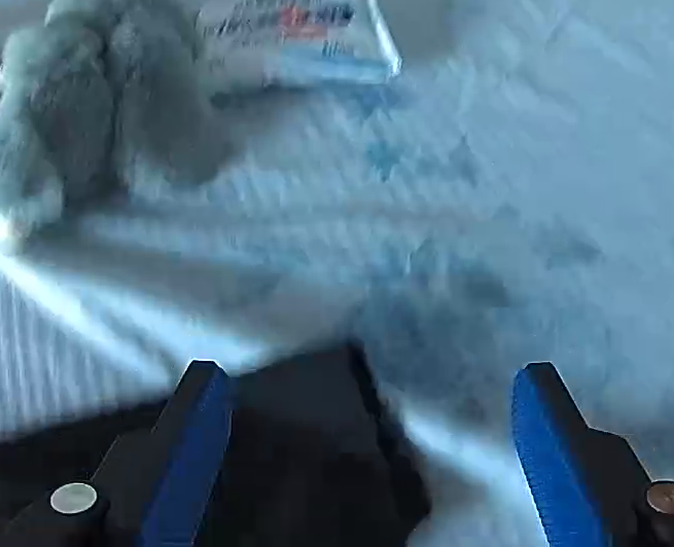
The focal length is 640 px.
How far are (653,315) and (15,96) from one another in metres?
0.309

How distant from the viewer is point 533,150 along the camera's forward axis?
0.981 feet

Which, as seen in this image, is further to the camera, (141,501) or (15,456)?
(15,456)

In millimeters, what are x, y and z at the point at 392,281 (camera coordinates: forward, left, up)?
(274, -24, -3)

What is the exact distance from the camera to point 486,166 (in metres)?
0.297

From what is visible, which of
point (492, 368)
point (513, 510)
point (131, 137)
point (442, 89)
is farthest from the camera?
point (442, 89)

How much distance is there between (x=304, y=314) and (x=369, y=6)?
0.179 metres

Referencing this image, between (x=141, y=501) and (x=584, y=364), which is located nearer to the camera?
(x=141, y=501)

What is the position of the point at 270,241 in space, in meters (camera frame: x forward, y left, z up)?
(0.289, 0.031, 0.015)

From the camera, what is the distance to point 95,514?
0.251 feet

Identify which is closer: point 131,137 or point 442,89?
point 131,137

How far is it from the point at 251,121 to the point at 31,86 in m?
0.116

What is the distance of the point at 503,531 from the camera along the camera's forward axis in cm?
22.0

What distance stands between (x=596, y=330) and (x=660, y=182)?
90 mm

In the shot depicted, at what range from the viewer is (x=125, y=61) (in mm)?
283

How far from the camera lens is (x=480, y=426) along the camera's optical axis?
0.231 m

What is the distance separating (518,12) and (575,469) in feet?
1.076

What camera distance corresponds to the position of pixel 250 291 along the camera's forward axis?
0.912ft

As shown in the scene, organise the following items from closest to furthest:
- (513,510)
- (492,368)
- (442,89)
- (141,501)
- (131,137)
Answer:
(141,501)
(513,510)
(492,368)
(131,137)
(442,89)

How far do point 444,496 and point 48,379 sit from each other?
0.178 metres

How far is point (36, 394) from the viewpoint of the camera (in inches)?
10.39

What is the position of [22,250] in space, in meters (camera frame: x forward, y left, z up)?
(0.287, 0.155, 0.009)

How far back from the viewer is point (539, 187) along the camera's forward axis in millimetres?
289
